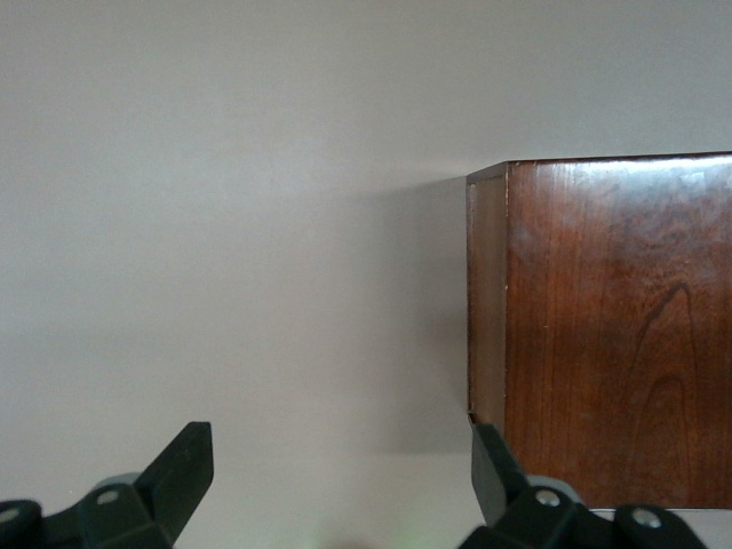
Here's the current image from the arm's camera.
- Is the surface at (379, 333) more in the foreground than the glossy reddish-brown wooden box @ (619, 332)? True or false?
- False.
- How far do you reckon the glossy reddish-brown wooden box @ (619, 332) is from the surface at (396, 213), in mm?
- Looks like 313 mm.
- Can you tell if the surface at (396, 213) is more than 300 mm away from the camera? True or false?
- True.
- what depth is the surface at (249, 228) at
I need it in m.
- Roughly 0.622 m from the viewpoint.
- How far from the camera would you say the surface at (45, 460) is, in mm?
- 696 mm, roughly.
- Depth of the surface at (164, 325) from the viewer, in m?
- The depth is 0.652 m.
